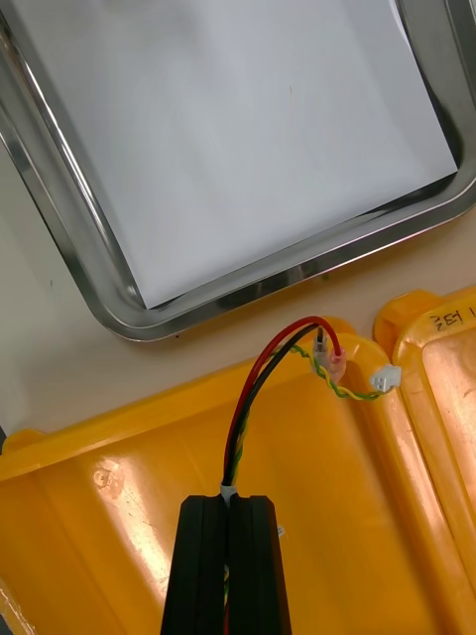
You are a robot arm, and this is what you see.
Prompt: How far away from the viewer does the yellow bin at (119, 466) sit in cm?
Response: 31.1 cm

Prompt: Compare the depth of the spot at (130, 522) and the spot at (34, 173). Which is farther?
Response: The spot at (130, 522)

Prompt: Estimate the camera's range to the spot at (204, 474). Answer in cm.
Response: 30.3 cm

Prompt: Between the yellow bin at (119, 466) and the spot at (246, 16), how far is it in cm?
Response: 32.2 cm

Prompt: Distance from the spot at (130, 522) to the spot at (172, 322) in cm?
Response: 18.9 cm

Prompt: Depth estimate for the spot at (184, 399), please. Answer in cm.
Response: 22.0 cm

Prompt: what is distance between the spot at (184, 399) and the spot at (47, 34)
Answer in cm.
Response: 23.9 cm

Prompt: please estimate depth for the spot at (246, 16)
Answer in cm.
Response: 22.5 cm

